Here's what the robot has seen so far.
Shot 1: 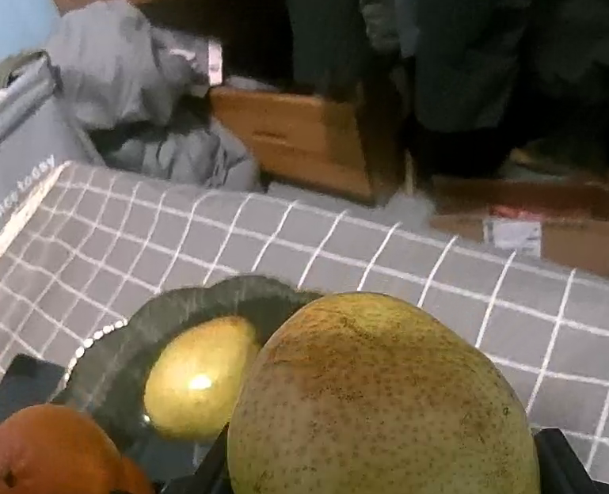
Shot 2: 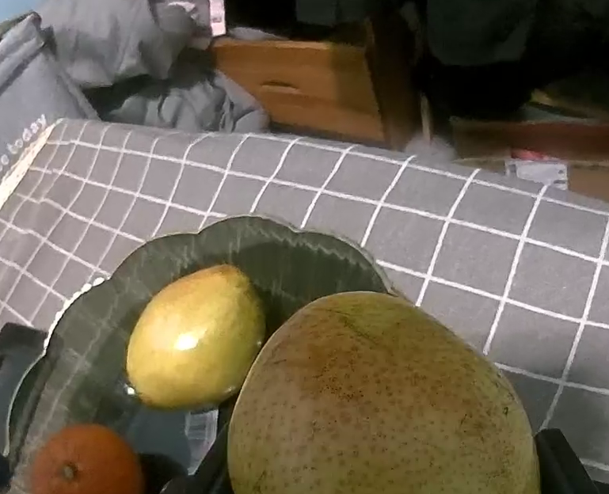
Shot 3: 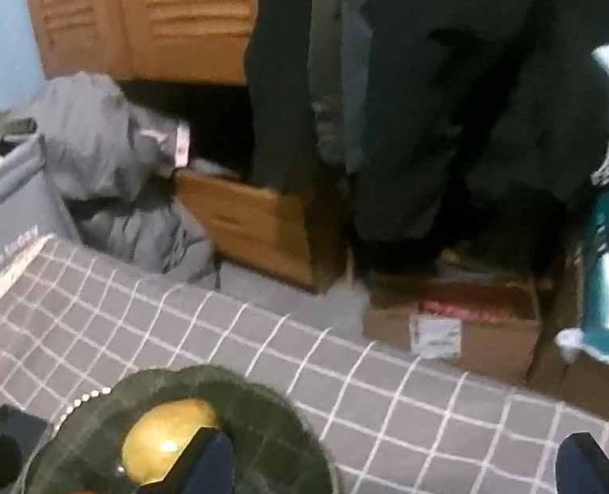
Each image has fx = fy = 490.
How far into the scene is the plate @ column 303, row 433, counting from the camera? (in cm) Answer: about 30.3 cm
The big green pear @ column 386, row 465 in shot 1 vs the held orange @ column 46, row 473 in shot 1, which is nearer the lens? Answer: the big green pear
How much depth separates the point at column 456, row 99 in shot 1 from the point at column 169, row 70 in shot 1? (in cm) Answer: about 29.2 cm
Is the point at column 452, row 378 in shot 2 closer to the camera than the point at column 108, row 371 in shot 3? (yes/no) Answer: yes
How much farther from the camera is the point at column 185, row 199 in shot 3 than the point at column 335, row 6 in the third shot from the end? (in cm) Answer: 49.1 cm
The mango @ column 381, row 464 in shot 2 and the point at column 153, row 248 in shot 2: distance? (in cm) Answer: about 21.7 cm
